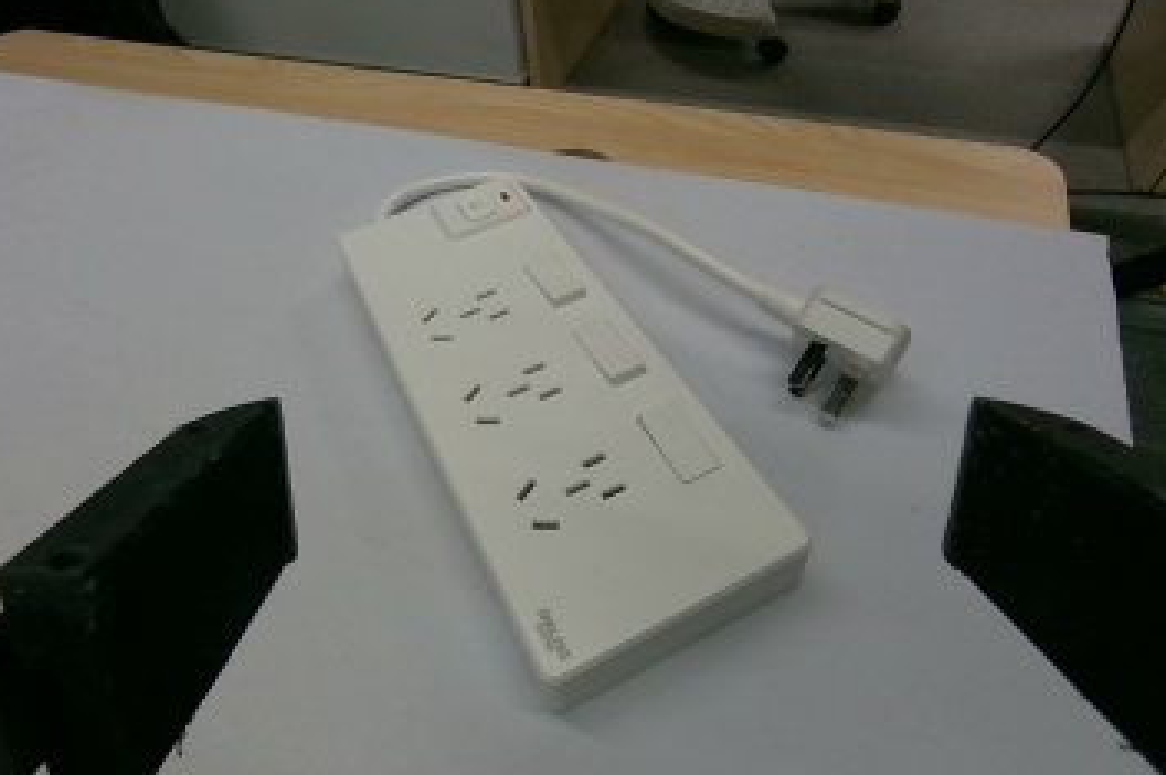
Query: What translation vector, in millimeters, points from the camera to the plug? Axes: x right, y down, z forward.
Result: 103, -14, 240
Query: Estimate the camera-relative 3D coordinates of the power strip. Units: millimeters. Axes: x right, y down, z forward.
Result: 24, 44, 209
